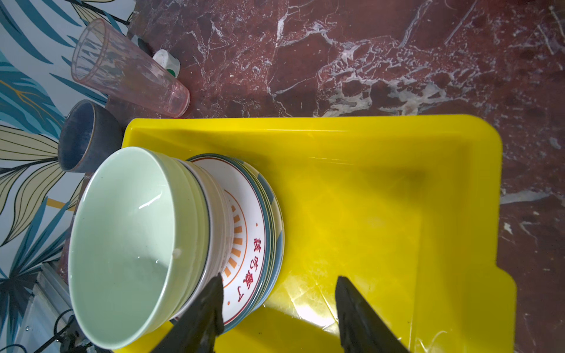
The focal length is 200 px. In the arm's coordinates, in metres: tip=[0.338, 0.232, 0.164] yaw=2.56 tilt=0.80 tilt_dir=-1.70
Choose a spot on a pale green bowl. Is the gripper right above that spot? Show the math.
Pale green bowl: at (140, 236)
Where the gripper would land: (328, 249)
Offset right in the picture ≈ -0.193 m
Offset up in the picture ≈ 0.015 m
Picture right, in the arm's axes = (cos(yaw), sin(yaw)) = (cos(2.56), sin(2.56)) = (-0.836, 0.549)
Picture up, in the arm's axes = (-sin(yaw), cos(yaw)) = (-0.549, -0.836)
Move = offset right × picture right + offset up × picture up = -0.193 × (-0.836, 0.549) + 0.015 × (-0.549, -0.836) = (0.153, -0.118) m
Goal = tip + move = (0.338, 0.232) + (0.153, -0.118) = (0.491, 0.114) m
Distance to move = √(0.153² + (-0.118)²) = 0.193 m
Lined up (within 0.02 m)? 0.193 ≥ 0.02, so no
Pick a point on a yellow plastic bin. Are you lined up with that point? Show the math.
Yellow plastic bin: at (387, 188)
Where the gripper would land: (328, 249)
Offset right in the picture ≈ 0.066 m
Offset up in the picture ≈ 0.060 m
Picture right, in the arm's axes = (cos(yaw), sin(yaw)) = (cos(2.56), sin(2.56)) = (-0.836, 0.549)
Picture up, in the arm's axes = (-sin(yaw), cos(yaw)) = (-0.549, -0.836)
Move = offset right × picture right + offset up × picture up = 0.066 × (-0.836, 0.549) + 0.060 × (-0.549, -0.836) = (-0.088, -0.014) m
Goal = tip + move = (0.338, 0.232) + (-0.088, -0.014) = (0.250, 0.218) m
Distance to move = √((-0.088)² + (-0.014)²) = 0.089 m
Lined up (within 0.02 m)? 0.089 ≥ 0.02, so no
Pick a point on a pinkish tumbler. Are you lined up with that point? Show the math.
Pinkish tumbler: at (112, 66)
Where the gripper would land: (328, 249)
Offset right in the picture ≈ -0.238 m
Offset up in the picture ≈ 0.213 m
Picture right, in the arm's axes = (cos(yaw), sin(yaw)) = (cos(2.56), sin(2.56)) = (-0.836, 0.549)
Picture up, in the arm's axes = (-sin(yaw), cos(yaw)) = (-0.549, -0.836)
Move = offset right × picture right + offset up × picture up = -0.238 × (-0.836, 0.549) + 0.213 × (-0.549, -0.836) = (0.082, -0.309) m
Goal = tip + move = (0.338, 0.232) + (0.082, -0.309) = (0.420, -0.077) m
Distance to move = √(0.082² + (-0.309)²) = 0.320 m
Lined up (within 0.02 m)? 0.320 ≥ 0.02, so no
